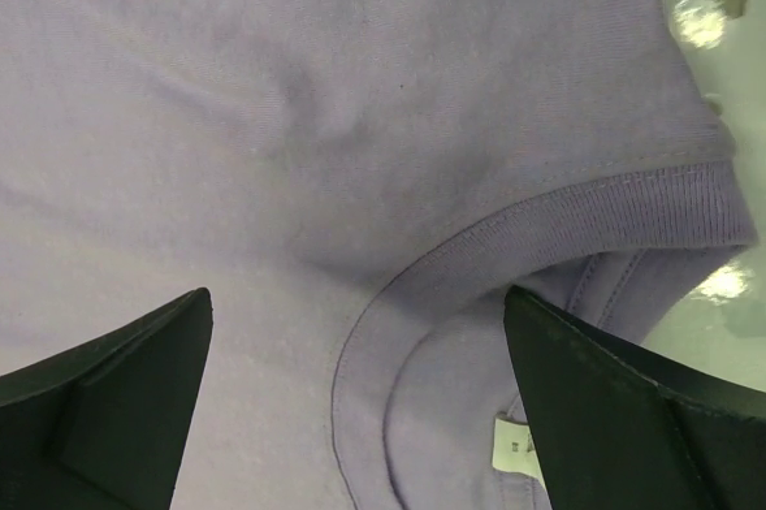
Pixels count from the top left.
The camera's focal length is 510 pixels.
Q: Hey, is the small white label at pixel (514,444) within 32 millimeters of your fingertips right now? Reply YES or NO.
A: NO.
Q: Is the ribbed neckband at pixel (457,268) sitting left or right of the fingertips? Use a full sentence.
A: The ribbed neckband at pixel (457,268) is positioned to the gripper's right.
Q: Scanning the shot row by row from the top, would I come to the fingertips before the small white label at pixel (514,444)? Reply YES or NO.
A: YES.
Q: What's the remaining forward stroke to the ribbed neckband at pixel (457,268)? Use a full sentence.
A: The gripper's remaining advance to be level with the ribbed neckband at pixel (457,268) is 0.7 centimeters.
